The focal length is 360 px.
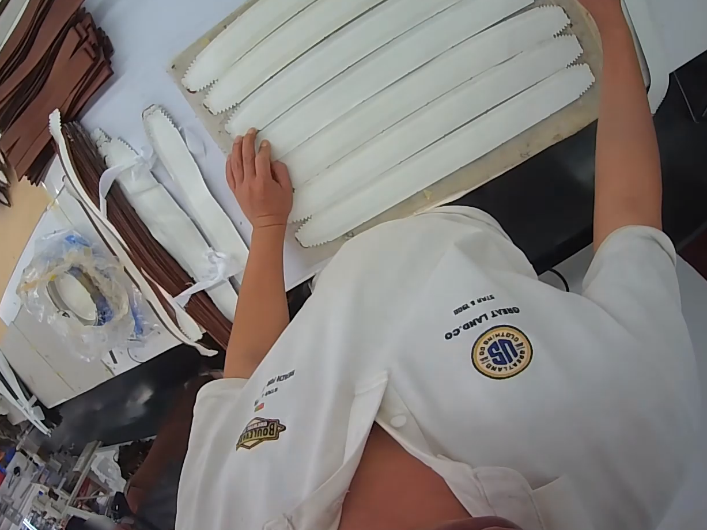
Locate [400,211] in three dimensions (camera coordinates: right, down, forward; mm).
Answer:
(75, -85, 560)

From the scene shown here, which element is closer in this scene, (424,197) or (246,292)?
(246,292)

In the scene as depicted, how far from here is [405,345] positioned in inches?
10.15

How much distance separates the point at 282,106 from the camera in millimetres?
484

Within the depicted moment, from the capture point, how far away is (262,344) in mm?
446

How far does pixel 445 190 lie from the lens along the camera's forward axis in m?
0.541

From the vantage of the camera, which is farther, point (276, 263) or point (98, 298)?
point (98, 298)

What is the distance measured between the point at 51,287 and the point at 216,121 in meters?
0.578

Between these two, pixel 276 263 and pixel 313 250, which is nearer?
pixel 276 263

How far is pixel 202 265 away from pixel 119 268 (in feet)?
0.633

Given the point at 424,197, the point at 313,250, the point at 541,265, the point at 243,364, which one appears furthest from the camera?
the point at 541,265

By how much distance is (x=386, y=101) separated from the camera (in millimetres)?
477

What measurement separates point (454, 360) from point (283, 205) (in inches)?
15.36

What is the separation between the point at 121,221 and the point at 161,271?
4.64 inches

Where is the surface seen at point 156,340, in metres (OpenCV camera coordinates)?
(-0.467, 0.190, 0.743)

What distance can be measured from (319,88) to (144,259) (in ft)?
1.379

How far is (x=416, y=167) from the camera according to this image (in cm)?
52.4

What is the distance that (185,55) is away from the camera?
0.430 m

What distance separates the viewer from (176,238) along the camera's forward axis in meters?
0.572

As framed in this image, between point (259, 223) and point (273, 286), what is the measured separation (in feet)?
0.344

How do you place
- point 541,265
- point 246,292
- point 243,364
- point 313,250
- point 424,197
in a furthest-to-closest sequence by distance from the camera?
1. point 541,265
2. point 313,250
3. point 424,197
4. point 246,292
5. point 243,364

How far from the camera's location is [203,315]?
626 millimetres

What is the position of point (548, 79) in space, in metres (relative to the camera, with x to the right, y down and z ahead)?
(0.309, -0.279, 0.435)
